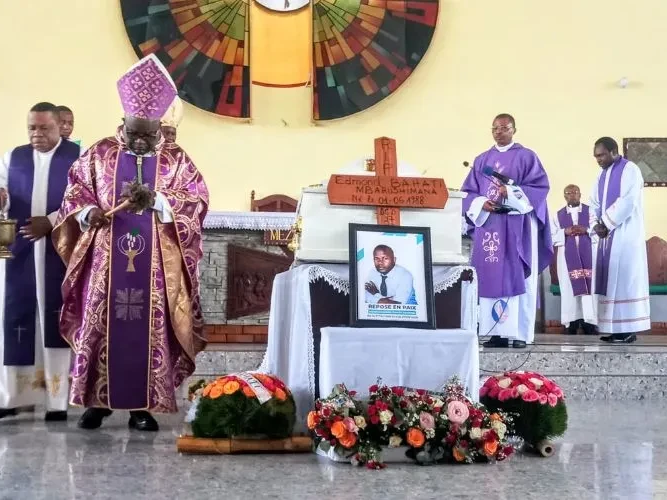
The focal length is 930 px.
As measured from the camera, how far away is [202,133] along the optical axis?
32.8ft

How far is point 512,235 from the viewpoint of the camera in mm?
7600

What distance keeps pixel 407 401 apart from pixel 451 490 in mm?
549

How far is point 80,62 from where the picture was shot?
987 cm

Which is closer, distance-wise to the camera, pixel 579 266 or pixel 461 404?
pixel 461 404

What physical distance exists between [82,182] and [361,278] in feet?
5.70

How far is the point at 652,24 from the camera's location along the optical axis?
1062 cm

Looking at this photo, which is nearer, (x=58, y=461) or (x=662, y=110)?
(x=58, y=461)

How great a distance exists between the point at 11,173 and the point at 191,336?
1.48 m

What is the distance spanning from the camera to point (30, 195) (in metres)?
5.23

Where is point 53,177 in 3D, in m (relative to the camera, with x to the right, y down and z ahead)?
(-1.58, -0.41, 5.24)

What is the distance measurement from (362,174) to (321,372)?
915 mm

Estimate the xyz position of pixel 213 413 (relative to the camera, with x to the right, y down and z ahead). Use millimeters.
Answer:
(-509, 693, 3927)

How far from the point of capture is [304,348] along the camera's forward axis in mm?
4051

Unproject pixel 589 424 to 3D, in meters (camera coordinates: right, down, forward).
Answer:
(1.38, 0.94, 5.01)

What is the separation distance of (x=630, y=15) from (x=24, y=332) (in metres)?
8.13

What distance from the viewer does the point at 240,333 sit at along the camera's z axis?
7764mm

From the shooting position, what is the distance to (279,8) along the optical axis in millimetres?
10085

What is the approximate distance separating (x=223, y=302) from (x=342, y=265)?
3.75 meters

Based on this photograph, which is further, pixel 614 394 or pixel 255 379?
pixel 614 394

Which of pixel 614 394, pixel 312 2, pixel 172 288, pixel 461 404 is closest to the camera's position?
pixel 461 404

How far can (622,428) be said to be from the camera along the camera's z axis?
15.9 ft

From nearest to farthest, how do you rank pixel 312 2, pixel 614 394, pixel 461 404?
pixel 461 404 < pixel 614 394 < pixel 312 2
